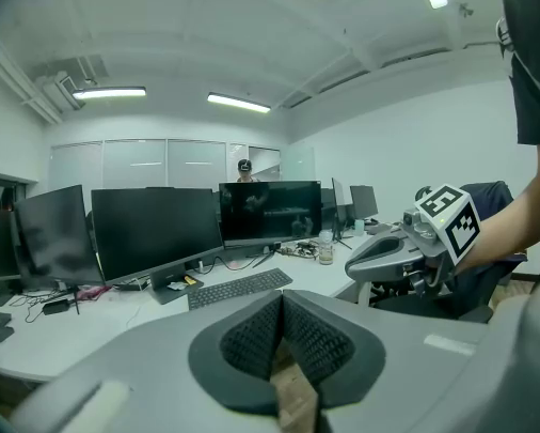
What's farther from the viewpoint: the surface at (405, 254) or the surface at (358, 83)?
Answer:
The surface at (358, 83).
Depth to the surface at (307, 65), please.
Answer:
2.29 meters.
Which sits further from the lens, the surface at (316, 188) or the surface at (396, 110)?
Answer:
The surface at (396, 110).
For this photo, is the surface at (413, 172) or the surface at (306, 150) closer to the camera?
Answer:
the surface at (413, 172)
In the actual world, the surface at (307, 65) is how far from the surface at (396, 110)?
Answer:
1.82 meters or so.
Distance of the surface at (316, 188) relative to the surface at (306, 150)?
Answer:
I get 2.91 meters.
